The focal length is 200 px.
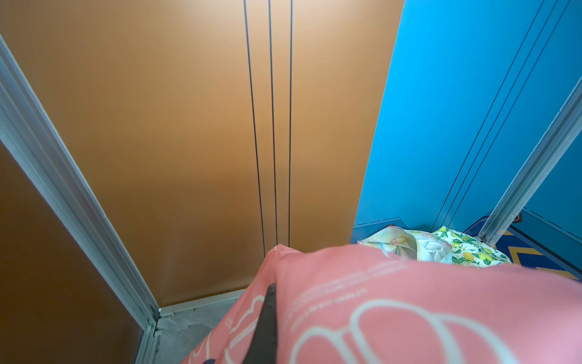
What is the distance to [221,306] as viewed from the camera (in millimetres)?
586

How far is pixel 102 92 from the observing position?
1.064ft

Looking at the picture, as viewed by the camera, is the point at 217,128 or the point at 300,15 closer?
the point at 300,15

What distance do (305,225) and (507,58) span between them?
1.982 feet

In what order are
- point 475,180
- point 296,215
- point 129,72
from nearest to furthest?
point 129,72, point 296,215, point 475,180

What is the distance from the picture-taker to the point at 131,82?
1.070 feet

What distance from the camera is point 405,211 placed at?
0.656m

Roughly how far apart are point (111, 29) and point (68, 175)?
24.5 centimetres

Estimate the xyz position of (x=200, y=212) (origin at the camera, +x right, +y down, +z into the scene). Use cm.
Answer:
(-20.2, 7.2, 47.6)

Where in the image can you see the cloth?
(409,299)

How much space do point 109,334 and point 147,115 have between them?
459 millimetres

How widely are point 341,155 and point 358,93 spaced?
133 millimetres

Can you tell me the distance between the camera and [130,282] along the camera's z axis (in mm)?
506

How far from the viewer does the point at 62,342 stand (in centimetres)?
34.0

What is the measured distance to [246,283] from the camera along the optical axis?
64.6 cm

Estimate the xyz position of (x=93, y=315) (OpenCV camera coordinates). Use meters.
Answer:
(-0.390, 0.257, 0.410)

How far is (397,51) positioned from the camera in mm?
401

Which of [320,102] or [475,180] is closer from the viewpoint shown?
[320,102]
